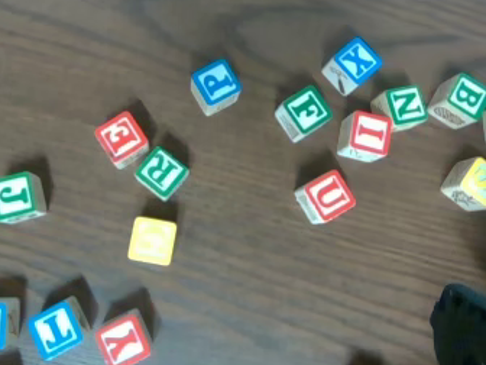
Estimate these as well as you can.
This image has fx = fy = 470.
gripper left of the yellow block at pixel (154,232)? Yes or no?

no

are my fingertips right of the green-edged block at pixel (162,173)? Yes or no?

yes

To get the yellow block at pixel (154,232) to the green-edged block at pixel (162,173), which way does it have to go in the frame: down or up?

up

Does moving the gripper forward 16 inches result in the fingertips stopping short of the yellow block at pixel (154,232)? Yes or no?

no

